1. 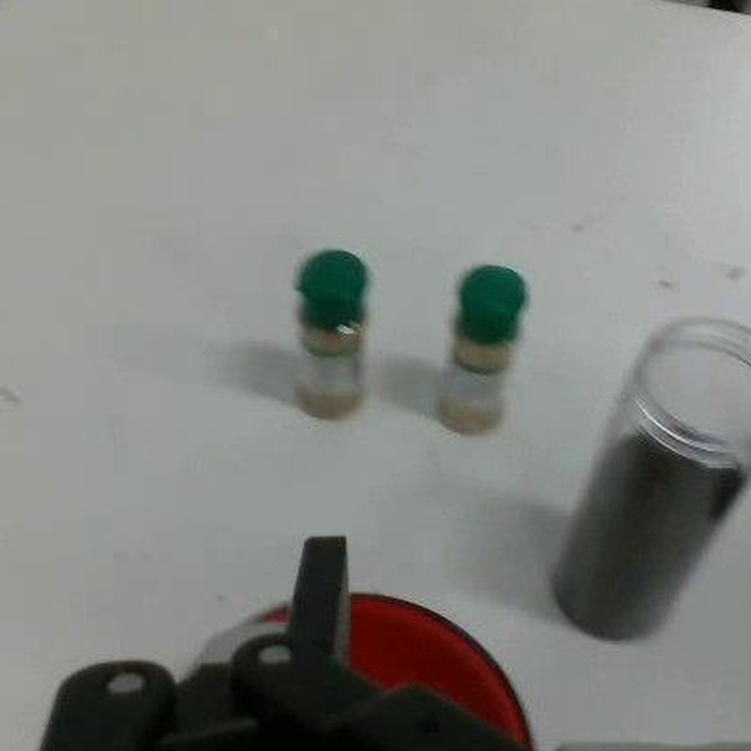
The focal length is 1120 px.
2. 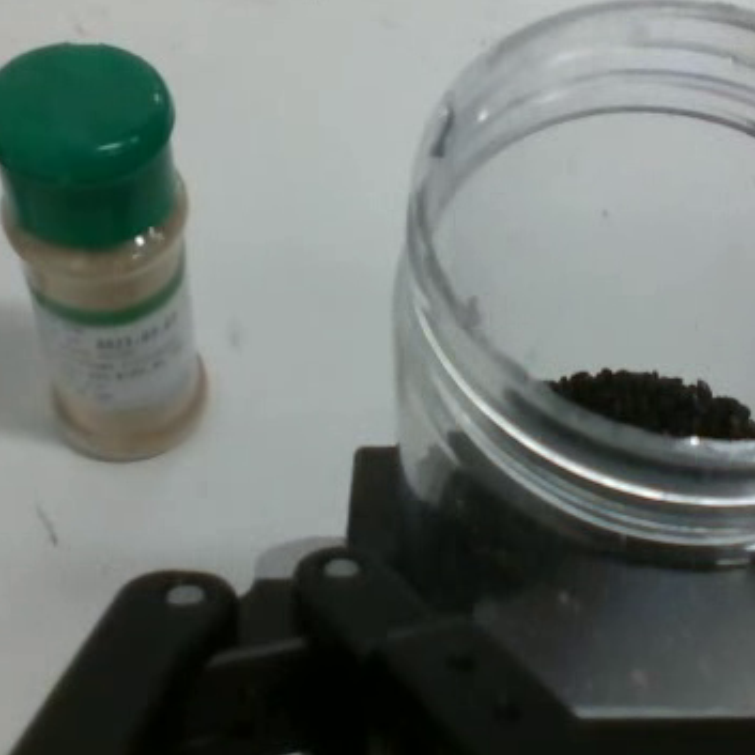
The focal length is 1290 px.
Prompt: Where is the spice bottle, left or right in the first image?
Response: right

